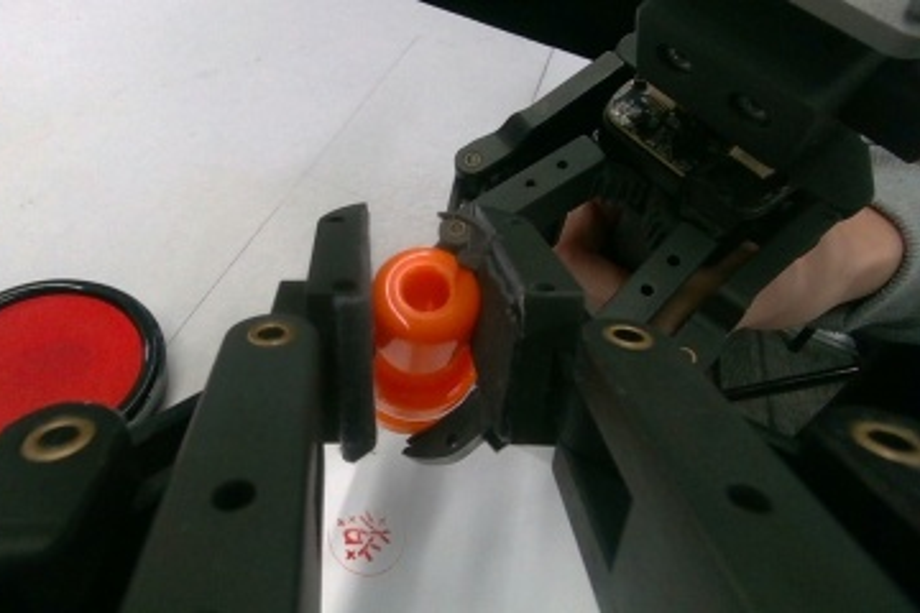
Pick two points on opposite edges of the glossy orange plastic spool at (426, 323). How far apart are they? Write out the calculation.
Actual size ≈ 3.4 cm
Endpoints: (426, 249), (426, 425)
Apparent size = 425 - 249 = 176 px
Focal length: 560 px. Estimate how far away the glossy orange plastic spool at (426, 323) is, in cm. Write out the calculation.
Distance from the camera = focal length × actual size / apparent size = 560 × 3.4 / 176 = 10.8 cm
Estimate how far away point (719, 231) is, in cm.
13.2
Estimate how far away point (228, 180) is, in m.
0.259
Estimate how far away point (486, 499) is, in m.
0.185
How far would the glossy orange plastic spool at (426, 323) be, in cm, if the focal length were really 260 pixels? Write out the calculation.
Distance from the camera = focal length × actual size / apparent size = 260 × 3.4 / 176 = 5.0 cm
